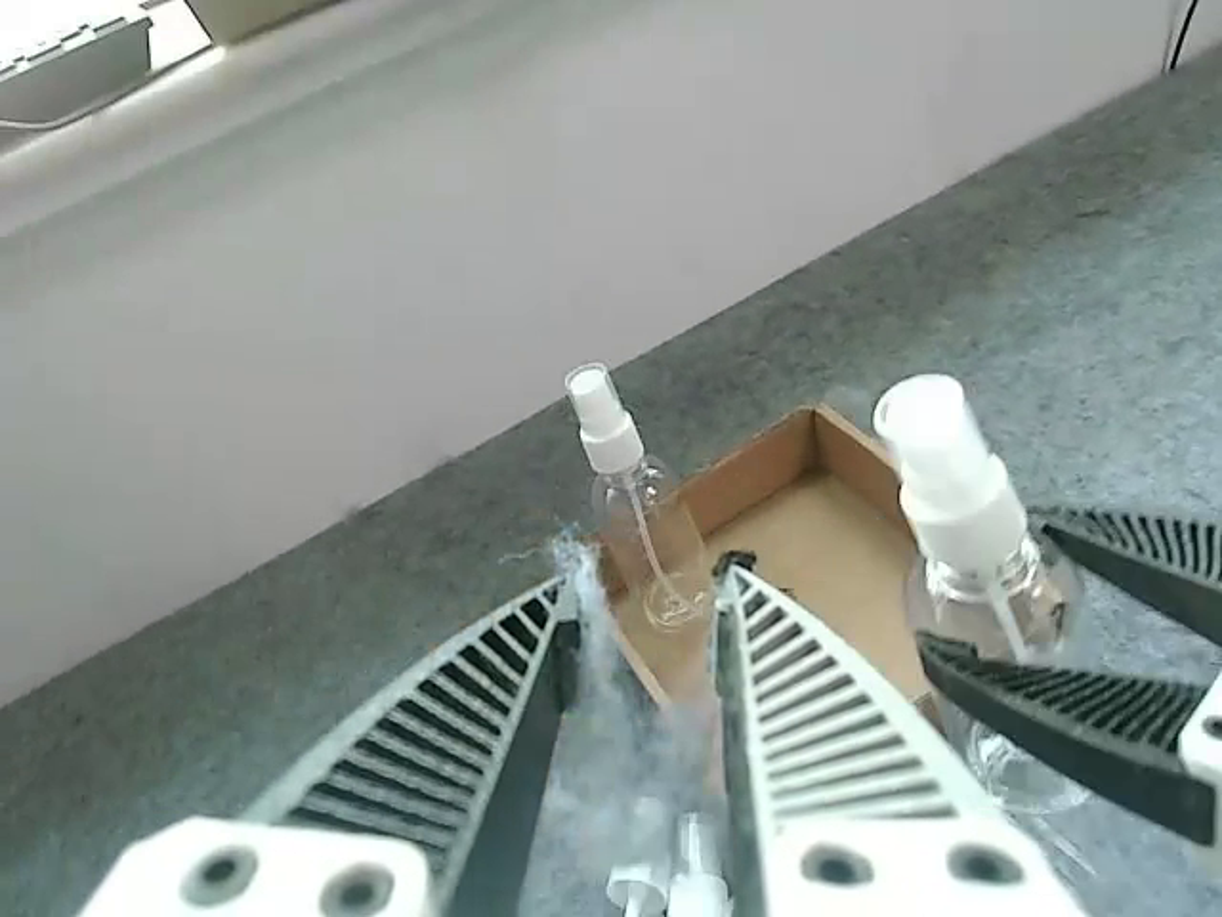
Measured from the camera, the cardboard box at pixel (804, 497) is 45.0 centimetres away.
Edge to edge, the cylindrical cap at pixel (608, 428) spans 1.9 centimetres.
The cardboard box at pixel (804, 497) lies at a distance from the cylindrical cap at pixel (608, 428) of about 15.5 centimetres.
The span of the cylindrical cap at pixel (608, 428) along its longest direction is 4.5 centimetres.
